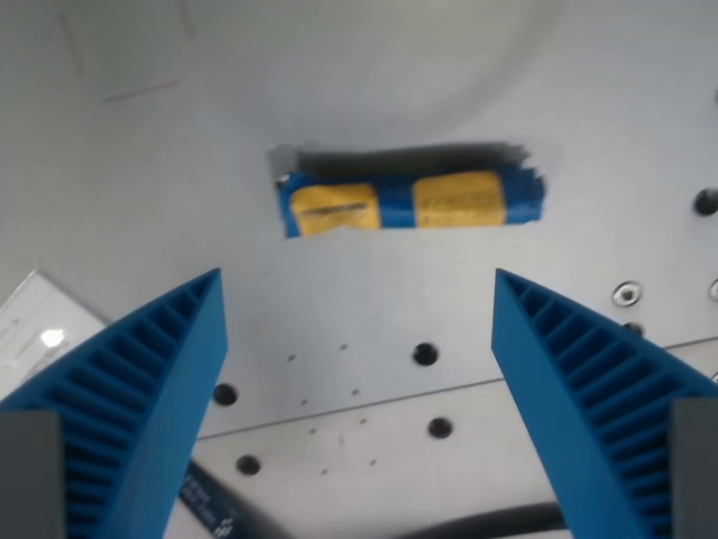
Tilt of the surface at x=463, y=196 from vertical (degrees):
61
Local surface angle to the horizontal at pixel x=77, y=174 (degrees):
0
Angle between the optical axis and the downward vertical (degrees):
23
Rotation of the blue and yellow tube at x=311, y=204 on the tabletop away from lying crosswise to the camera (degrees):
5
